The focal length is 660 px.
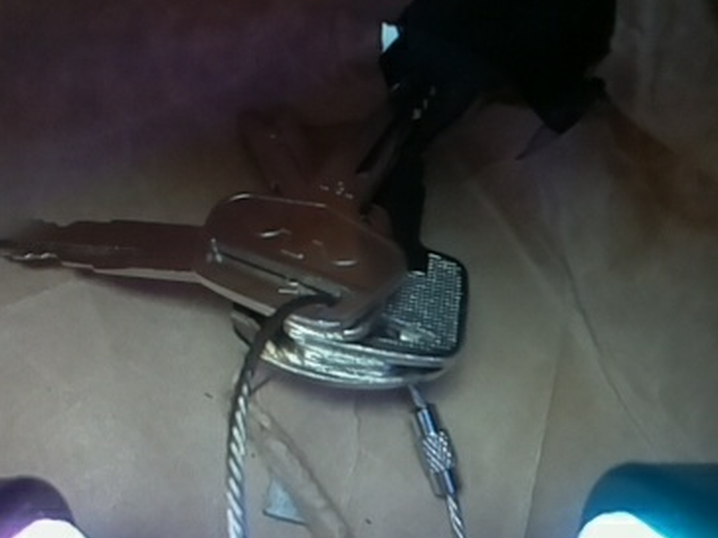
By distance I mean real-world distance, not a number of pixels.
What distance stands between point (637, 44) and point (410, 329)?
0.145 ft

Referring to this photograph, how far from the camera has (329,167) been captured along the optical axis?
0.10 metres

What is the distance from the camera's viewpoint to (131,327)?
0.319 feet

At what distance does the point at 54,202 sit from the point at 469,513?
8.0 centimetres

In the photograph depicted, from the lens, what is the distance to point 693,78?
0.254ft

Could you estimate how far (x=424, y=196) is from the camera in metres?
0.10

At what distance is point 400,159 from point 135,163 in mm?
43

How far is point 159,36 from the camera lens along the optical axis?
0.324ft

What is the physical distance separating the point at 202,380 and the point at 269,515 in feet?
0.07

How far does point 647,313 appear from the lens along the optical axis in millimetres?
106

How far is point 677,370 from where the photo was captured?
10.4cm

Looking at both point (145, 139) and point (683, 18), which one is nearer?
point (683, 18)

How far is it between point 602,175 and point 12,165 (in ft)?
0.30

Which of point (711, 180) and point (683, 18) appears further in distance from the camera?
point (711, 180)

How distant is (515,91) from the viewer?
0.10 meters

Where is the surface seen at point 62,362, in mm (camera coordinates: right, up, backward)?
(-44, -14, -93)

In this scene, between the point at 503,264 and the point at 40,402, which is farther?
the point at 503,264

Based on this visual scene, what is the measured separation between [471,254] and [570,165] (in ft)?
0.07

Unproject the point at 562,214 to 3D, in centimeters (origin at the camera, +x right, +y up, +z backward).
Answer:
(3.3, 0.9, -10.8)

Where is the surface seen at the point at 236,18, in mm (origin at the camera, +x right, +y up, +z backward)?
(-19, 39, -102)

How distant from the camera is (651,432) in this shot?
104mm
